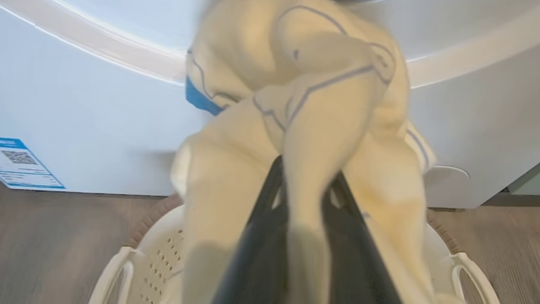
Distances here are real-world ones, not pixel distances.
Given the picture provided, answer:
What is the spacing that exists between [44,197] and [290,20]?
1.551ft

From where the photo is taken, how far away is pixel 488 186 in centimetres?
39.7

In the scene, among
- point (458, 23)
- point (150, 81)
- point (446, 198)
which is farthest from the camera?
point (446, 198)

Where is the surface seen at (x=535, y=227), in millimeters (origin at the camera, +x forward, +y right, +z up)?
(481, 386, -113)

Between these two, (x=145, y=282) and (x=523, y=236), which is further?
(x=523, y=236)

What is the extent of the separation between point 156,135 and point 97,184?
144 mm

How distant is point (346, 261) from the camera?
0.071 metres

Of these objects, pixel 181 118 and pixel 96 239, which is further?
pixel 96 239

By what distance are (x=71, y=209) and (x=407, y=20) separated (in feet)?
1.479

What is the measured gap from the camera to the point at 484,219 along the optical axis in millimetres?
483

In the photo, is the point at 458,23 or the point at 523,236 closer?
the point at 458,23

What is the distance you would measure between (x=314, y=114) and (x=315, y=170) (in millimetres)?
15

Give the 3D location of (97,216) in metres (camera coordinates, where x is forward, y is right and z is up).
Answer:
(0.469, -0.211, -0.079)

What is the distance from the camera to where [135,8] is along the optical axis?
0.754ft

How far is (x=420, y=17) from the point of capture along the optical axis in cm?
22.1

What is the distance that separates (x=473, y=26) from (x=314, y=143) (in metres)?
0.200

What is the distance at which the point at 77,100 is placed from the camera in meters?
0.292

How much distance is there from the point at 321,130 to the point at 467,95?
22.3cm

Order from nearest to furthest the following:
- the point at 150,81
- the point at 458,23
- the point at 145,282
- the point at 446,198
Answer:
the point at 458,23, the point at 150,81, the point at 145,282, the point at 446,198

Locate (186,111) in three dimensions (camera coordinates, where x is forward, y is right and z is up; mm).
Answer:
(299, -68, 33)

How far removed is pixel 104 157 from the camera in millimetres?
369

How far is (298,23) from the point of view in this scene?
0.126 metres

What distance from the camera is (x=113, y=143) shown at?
34.6cm
